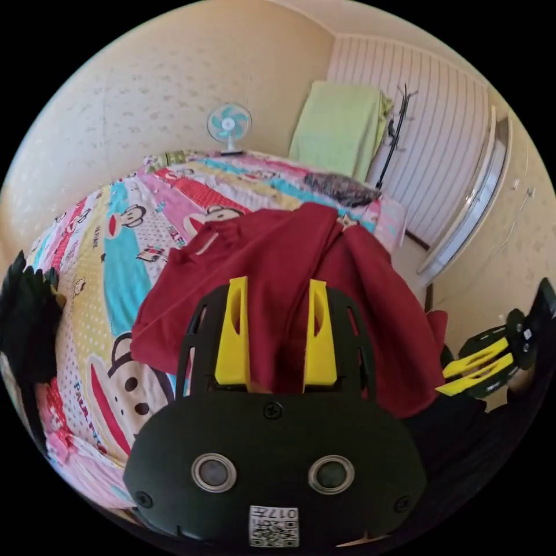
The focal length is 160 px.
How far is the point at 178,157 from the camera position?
1.05 meters

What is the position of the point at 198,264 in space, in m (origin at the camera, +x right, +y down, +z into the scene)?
(-0.186, -0.045, 0.342)

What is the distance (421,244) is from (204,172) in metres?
3.37

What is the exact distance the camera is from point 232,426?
0.132 feet

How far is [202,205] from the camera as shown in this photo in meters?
0.57

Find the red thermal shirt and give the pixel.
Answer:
[272, 249]

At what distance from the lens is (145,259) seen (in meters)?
0.35

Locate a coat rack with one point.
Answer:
[397, 132]

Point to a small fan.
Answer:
(229,124)

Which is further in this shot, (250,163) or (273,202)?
(250,163)

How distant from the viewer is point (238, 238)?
0.40 m

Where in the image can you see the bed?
(116, 249)

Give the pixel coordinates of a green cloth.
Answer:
(338, 127)

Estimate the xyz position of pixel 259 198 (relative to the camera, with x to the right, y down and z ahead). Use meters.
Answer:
(-0.095, -0.367, 0.645)

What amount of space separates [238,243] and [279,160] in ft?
4.44

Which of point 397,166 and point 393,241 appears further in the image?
point 397,166

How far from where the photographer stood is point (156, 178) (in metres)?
0.84

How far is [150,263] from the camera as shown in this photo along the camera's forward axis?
1.133 feet

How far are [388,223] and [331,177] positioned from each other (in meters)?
0.43

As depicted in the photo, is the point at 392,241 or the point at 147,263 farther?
the point at 392,241

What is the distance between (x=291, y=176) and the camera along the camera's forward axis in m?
0.92

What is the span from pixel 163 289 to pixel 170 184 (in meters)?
0.88
